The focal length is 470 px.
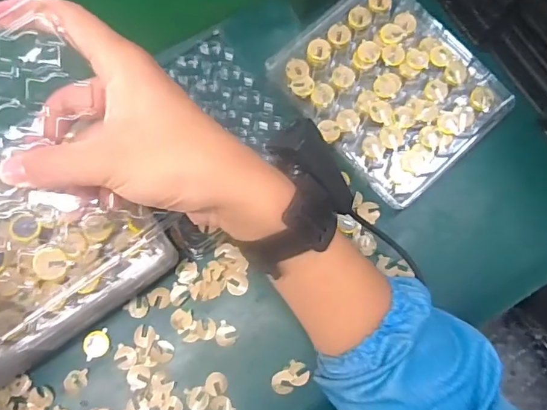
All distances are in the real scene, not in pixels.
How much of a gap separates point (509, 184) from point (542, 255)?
6.8 centimetres

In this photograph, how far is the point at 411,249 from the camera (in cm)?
40.9

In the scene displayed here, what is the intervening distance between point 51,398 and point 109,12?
377mm

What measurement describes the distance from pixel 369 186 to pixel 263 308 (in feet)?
0.450

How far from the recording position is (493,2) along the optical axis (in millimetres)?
438

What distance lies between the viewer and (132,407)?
35.9 cm

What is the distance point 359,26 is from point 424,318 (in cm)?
26.6

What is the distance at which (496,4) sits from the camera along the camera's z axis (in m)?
0.437

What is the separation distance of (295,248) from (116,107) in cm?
12.9

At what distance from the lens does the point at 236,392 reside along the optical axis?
0.369 metres

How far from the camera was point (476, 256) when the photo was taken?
414mm

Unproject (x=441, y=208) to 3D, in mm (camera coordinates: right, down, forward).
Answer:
(151, 4, 424)

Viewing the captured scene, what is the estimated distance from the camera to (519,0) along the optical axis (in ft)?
1.366

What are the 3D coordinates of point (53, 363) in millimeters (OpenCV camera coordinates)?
(-173, 125, 368)

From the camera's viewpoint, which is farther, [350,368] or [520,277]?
[520,277]

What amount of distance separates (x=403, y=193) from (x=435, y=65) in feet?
0.386

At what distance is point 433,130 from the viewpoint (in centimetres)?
40.1

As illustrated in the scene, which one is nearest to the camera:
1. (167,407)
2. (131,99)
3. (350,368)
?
(131,99)

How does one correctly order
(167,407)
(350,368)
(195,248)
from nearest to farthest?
(350,368) < (167,407) < (195,248)

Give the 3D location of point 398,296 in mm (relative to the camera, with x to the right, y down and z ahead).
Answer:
(84, 61, 312)

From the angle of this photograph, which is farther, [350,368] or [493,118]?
[493,118]

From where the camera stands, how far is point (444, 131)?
403 mm

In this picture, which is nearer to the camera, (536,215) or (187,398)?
(187,398)
